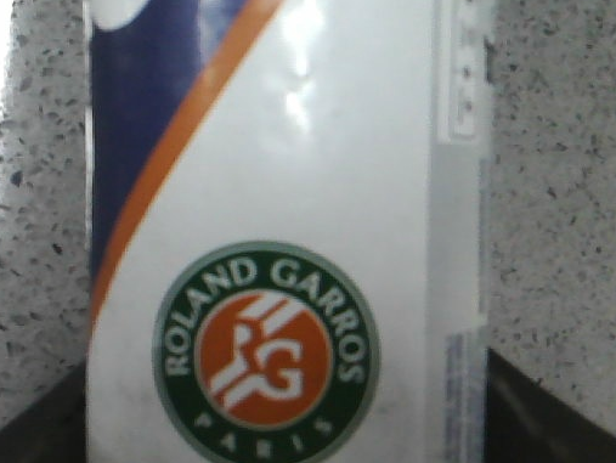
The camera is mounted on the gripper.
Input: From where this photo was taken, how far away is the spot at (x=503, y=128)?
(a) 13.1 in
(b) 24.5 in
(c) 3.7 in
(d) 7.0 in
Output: d
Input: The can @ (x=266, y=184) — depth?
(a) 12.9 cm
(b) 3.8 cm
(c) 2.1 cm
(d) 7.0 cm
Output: d
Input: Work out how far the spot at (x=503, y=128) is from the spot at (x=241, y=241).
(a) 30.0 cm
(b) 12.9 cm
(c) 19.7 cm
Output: b
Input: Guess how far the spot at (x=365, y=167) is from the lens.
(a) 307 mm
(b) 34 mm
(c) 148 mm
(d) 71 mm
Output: d
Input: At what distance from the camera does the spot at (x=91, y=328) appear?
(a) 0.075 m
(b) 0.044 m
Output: a
